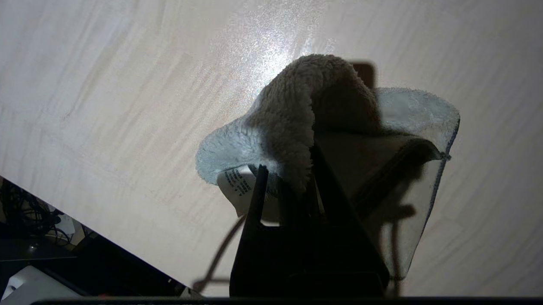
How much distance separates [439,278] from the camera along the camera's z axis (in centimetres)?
25.3

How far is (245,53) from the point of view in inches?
8.87

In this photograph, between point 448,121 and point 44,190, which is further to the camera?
point 44,190

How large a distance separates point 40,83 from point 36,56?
23 millimetres

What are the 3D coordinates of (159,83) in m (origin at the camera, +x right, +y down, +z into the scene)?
(-0.097, -0.059, 0.238)

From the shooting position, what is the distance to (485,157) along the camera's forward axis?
22.4 cm

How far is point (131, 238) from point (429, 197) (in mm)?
275

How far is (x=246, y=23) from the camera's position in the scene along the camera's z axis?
0.723ft

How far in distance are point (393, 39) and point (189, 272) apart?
0.28 metres

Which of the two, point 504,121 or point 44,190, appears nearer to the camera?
point 504,121

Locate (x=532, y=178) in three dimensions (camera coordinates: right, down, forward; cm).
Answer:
(21.4, 2.1, 22.4)

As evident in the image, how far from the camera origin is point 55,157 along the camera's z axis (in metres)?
0.26

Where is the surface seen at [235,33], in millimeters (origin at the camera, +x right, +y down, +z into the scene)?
(-29, -96, 223)

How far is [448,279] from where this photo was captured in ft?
0.83

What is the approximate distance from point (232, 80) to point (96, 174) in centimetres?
16.0

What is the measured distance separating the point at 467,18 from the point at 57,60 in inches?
13.26

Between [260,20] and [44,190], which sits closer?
[260,20]

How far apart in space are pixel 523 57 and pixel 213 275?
31.8 centimetres

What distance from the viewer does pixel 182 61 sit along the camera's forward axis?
0.23m

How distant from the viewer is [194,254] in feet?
0.88

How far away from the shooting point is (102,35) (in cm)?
23.4
